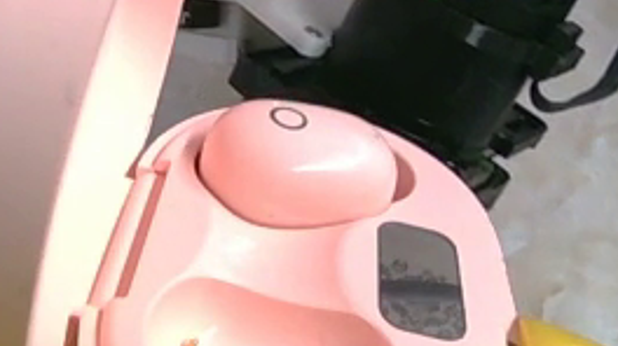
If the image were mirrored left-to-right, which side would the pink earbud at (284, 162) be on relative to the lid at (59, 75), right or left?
left
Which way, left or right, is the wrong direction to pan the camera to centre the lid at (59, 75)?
right
